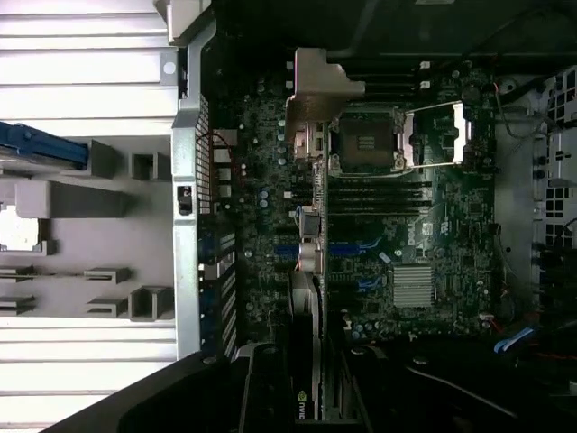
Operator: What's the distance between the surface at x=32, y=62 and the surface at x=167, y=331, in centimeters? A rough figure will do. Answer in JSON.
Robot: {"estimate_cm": 35}
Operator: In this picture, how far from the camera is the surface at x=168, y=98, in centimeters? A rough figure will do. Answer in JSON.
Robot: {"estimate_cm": 41}
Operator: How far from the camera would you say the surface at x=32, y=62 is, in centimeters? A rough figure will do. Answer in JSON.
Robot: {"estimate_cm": 41}
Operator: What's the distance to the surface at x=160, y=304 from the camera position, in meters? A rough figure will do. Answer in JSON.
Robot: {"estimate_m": 0.38}
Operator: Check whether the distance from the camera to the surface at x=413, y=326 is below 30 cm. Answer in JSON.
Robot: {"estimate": false}
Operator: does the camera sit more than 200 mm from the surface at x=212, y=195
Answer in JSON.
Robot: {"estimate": true}
